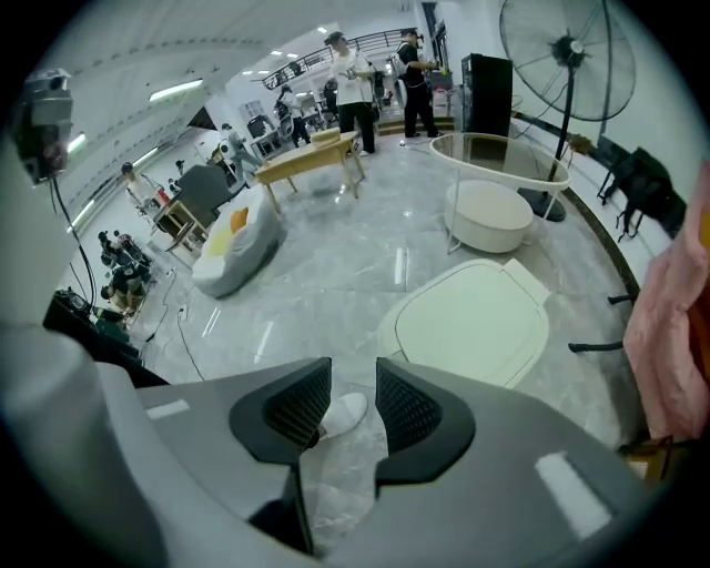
| the point at [311, 232] depth (from camera) | 1.199m. |
| the point at [485, 251] depth value | 0.666m. |
| the point at [358, 334] z-depth | 0.671m. |
| the point at [293, 223] camera range | 1.361m. |
| camera depth of the point at [426, 270] | 0.763m. |
| the point at [275, 253] depth estimate | 1.172m. |
| range to the point at [448, 290] | 0.264m. |
| the point at [293, 223] ↔ the point at [426, 270] distance | 1.147m. |
